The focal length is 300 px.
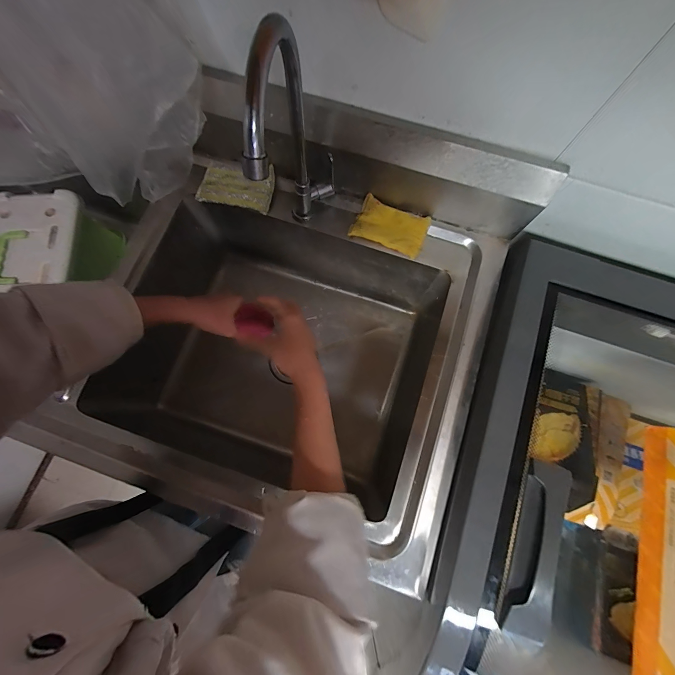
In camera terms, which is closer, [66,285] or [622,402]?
[66,285]

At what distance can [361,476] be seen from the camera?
643 millimetres

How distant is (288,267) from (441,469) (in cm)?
54.1

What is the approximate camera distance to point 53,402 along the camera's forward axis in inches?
18.33

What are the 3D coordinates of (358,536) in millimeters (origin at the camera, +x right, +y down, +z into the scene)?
(18, 172, 262)

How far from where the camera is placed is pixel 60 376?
0.323 m

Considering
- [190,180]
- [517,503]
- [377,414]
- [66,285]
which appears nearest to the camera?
[66,285]

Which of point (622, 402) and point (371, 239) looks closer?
point (371, 239)

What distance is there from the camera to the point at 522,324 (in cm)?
43.0

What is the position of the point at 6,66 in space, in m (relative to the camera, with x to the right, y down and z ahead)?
(-0.366, -0.299, 0.336)

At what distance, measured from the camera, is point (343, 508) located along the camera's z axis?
0.272 metres

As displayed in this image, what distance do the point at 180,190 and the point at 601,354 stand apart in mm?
875

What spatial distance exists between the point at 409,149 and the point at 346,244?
0.592 feet

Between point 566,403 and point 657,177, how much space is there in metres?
0.451

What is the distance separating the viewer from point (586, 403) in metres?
0.686

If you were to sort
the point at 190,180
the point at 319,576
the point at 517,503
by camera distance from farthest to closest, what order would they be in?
the point at 190,180
the point at 517,503
the point at 319,576

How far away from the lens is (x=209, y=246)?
2.279ft

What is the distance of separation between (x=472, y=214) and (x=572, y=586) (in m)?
0.999

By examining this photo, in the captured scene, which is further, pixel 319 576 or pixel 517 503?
pixel 517 503

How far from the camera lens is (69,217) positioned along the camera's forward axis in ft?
2.086

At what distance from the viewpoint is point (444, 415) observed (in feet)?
1.504

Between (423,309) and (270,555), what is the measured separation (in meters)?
0.526

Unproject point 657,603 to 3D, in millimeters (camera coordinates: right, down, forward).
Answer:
(354, 294, 337)
